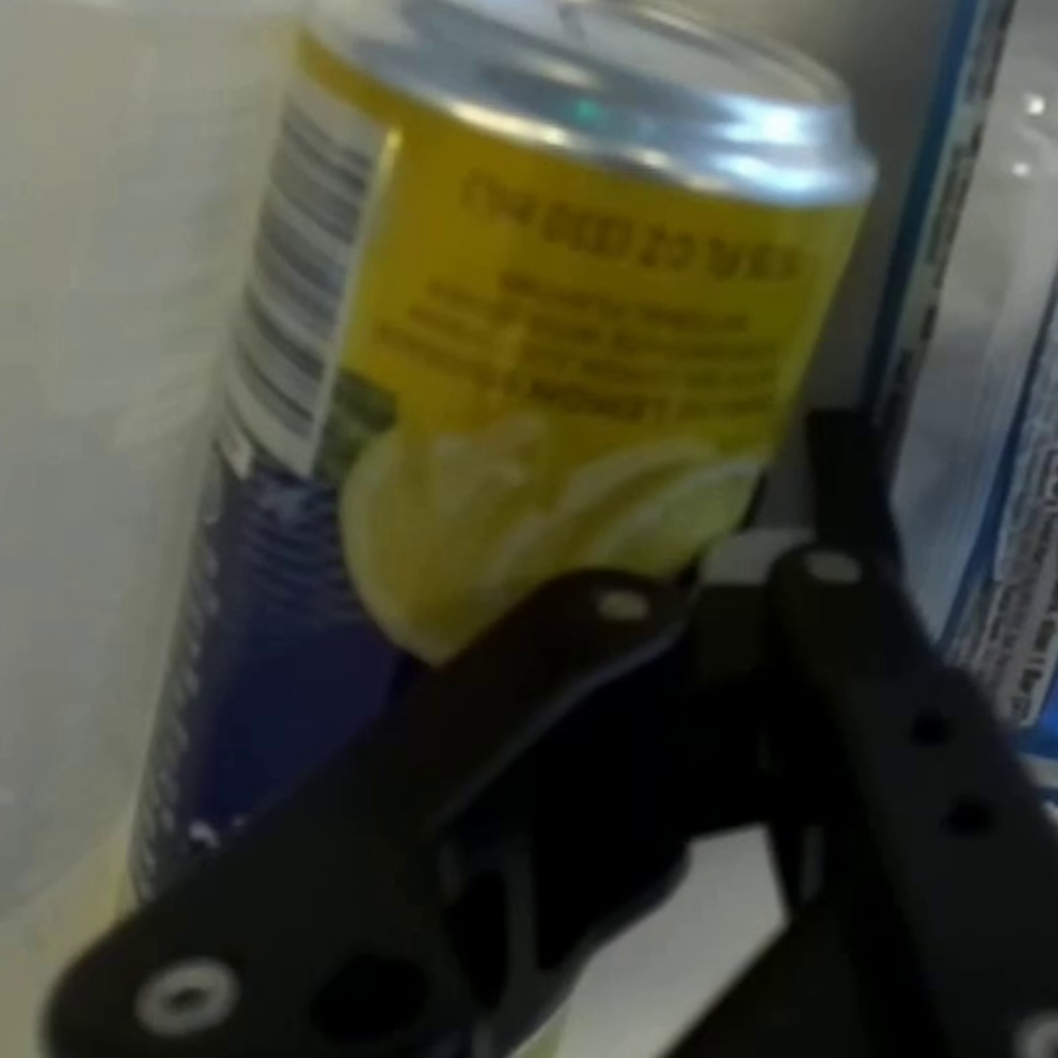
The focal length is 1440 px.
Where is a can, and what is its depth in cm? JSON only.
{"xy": [575, 170], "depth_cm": 12.1}
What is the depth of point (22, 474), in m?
0.189
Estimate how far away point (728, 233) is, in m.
0.127
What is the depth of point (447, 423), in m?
0.130
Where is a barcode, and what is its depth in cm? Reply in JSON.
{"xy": [329, 144], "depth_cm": 12.8}
